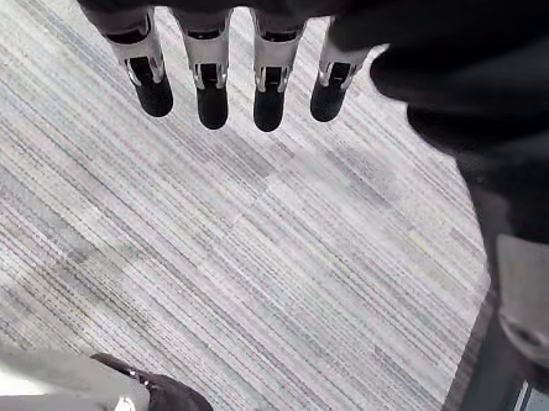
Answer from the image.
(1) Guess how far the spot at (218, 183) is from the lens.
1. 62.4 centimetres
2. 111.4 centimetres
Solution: 1
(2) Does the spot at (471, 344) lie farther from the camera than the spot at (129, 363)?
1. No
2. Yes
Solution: 2
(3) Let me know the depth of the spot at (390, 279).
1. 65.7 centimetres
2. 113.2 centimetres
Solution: 1
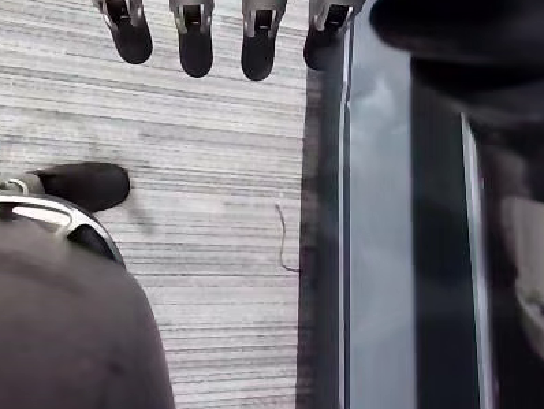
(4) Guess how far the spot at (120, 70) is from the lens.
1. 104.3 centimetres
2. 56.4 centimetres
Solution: 2
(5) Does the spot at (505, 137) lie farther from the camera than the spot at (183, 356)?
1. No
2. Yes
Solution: 1
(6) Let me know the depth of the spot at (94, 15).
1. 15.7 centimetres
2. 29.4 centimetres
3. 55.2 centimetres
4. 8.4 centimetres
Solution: 3
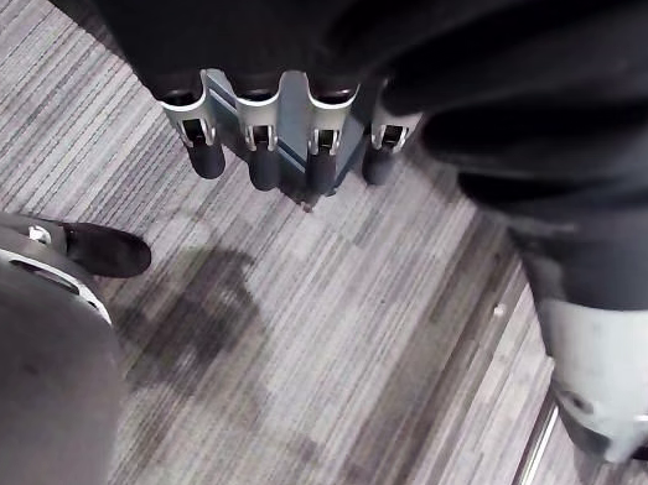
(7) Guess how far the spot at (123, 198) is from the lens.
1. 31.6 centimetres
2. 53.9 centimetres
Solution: 2
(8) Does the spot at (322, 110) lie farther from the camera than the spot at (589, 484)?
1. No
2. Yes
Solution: 1
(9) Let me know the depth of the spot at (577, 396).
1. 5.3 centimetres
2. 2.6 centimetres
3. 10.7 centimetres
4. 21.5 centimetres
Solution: 3
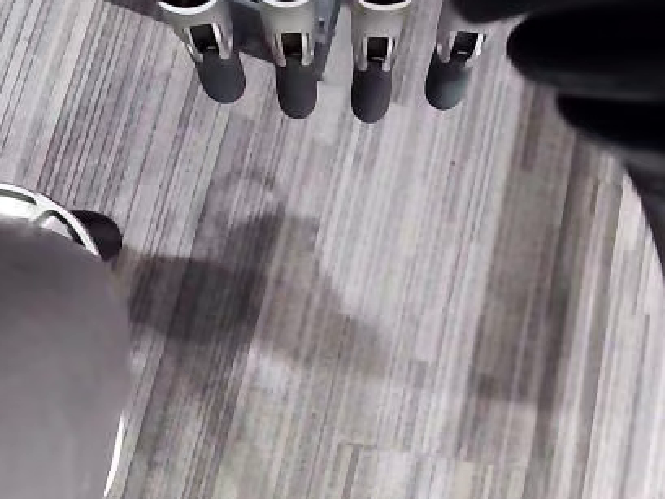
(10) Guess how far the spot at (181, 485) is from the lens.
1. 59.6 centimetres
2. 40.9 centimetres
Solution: 1
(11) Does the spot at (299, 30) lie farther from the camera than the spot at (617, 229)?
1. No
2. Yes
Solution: 1
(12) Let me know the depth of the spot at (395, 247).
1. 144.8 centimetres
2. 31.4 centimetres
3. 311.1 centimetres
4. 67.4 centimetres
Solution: 4
